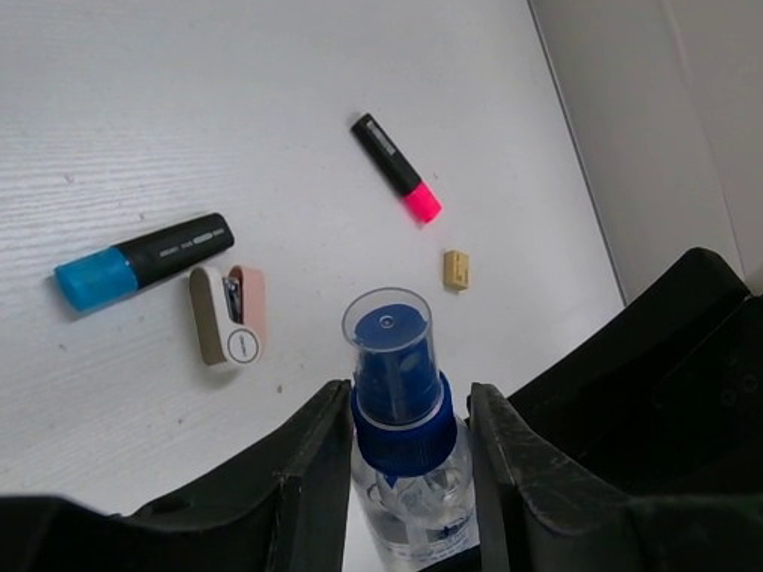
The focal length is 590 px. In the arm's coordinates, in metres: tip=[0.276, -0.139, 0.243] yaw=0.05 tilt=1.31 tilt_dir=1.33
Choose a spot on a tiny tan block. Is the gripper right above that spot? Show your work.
Tiny tan block: at (461, 270)
Going straight down, the gripper lands at: (97, 455)
Offset right in the picture ≈ 0.282 m
Offset up in the picture ≈ 0.185 m
Picture right, in the arm's axes = (cos(yaw), sin(yaw)) = (cos(0.05), sin(0.05)) = (0.999, 0.050)
Picture up, in the arm's axes = (-sin(yaw), cos(yaw)) = (-0.050, 0.999)
Move = offset right × picture right + offset up × picture up = 0.282 × (0.999, 0.050) + 0.185 × (-0.050, 0.999) = (0.272, 0.199) m
New position = tip + move = (0.276, -0.139) + (0.272, 0.199) = (0.548, 0.060) m
Length of the move = √(0.272² + 0.199²) = 0.337 m
Lined up (within 0.02 m)? 0.337 ≥ 0.02, so no
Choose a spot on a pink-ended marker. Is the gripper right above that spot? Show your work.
Pink-ended marker: at (396, 166)
Going straight down, the gripper lands at: (97, 455)
Offset right in the picture ≈ 0.191 m
Offset up in the picture ≈ 0.251 m
Picture right, in the arm's axes = (cos(yaw), sin(yaw)) = (cos(0.05), sin(0.05)) = (0.999, 0.050)
Picture up, in the arm's axes = (-sin(yaw), cos(yaw)) = (-0.050, 0.999)
Move = offset right × picture right + offset up × picture up = 0.191 × (0.999, 0.050) + 0.251 × (-0.050, 0.999) = (0.178, 0.260) m
New position = tip + move = (0.276, -0.139) + (0.178, 0.260) = (0.454, 0.121) m
Length of the move = √(0.178² + 0.260²) = 0.315 m
Lined up (within 0.02 m)? 0.315 ≥ 0.02, so no
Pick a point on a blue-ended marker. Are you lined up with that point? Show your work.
Blue-ended marker: at (145, 261)
Going straight down, the gripper lands at: (97, 455)
Offset right in the picture ≈ 0.003 m
Offset up in the picture ≈ 0.105 m
Picture right, in the arm's axes = (cos(yaw), sin(yaw)) = (cos(0.05), sin(0.05)) = (0.999, 0.050)
Picture up, in the arm's axes = (-sin(yaw), cos(yaw)) = (-0.050, 0.999)
Move = offset right × picture right + offset up × picture up = 0.003 × (0.999, 0.050) + 0.105 × (-0.050, 0.999) = (-0.002, 0.105) m
New position = tip + move = (0.276, -0.139) + (-0.002, 0.105) = (0.274, -0.034) m
Length of the move = √((-0.002)² + 0.105²) = 0.105 m
Lined up (within 0.02 m)? 0.105 ≥ 0.02, so no
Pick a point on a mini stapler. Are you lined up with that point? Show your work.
Mini stapler: at (227, 315)
Going straight down, the gripper lands at: (97, 455)
Offset right in the picture ≈ 0.051 m
Offset up in the picture ≈ 0.083 m
Picture right, in the arm's axes = (cos(yaw), sin(yaw)) = (cos(0.05), sin(0.05)) = (0.999, 0.050)
Picture up, in the arm's axes = (-sin(yaw), cos(yaw)) = (-0.050, 0.999)
Move = offset right × picture right + offset up × picture up = 0.051 × (0.999, 0.050) + 0.083 × (-0.050, 0.999) = (0.047, 0.085) m
New position = tip + move = (0.276, -0.139) + (0.047, 0.085) = (0.323, -0.054) m
Length of the move = √(0.047² + 0.085²) = 0.097 m
Lined up (within 0.02 m)? 0.097 ≥ 0.02, so no
